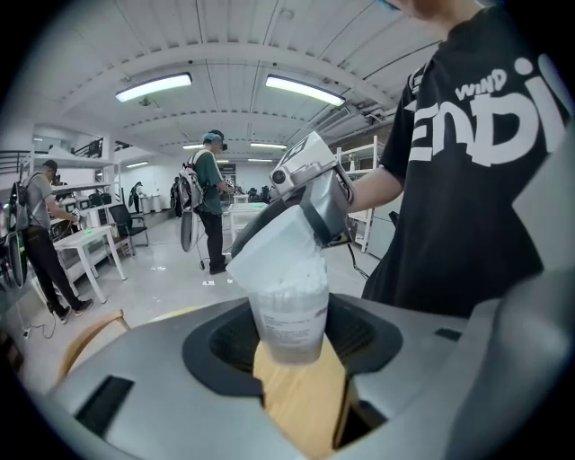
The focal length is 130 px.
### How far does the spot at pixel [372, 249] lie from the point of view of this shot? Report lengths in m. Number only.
2.14

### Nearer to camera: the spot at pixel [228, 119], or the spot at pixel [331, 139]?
spot at pixel [228, 119]

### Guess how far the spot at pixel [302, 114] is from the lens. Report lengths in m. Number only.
2.71

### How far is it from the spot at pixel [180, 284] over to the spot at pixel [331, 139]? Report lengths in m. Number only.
4.94

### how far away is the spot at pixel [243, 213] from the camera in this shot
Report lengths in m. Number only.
1.72

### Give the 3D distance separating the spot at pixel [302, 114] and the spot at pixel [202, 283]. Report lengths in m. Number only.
3.93

